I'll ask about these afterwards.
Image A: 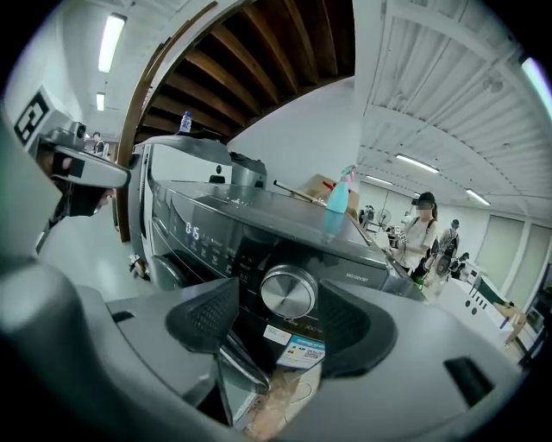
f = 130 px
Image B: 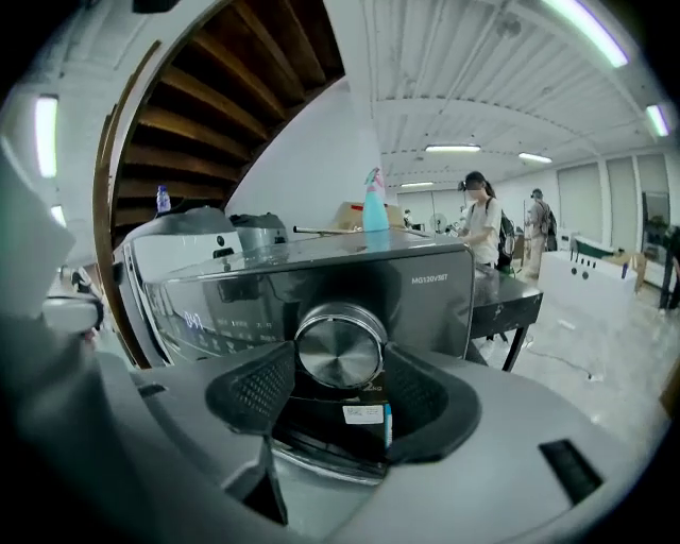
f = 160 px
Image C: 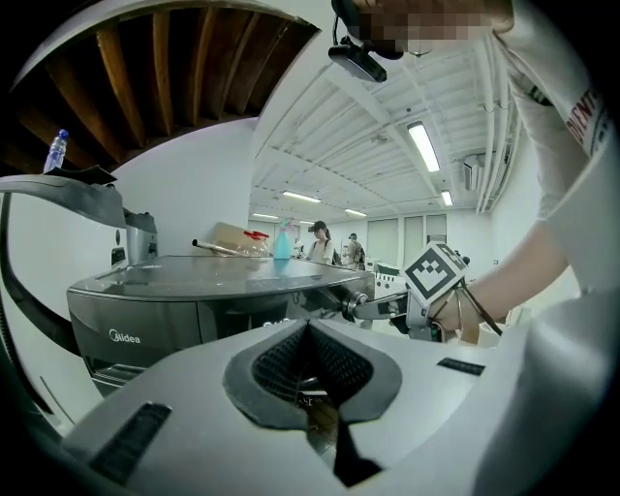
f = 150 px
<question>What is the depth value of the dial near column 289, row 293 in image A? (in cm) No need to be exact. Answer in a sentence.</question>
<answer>Its depth is about 13 cm.</answer>
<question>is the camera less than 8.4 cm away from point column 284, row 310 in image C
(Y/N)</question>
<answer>N</answer>
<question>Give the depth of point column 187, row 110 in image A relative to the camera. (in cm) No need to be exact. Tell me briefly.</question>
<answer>104 cm, roughly.</answer>
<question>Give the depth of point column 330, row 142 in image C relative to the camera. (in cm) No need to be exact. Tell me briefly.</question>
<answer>208 cm.</answer>
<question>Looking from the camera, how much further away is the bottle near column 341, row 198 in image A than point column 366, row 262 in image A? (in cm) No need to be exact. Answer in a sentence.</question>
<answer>It's 37 cm deeper.</answer>
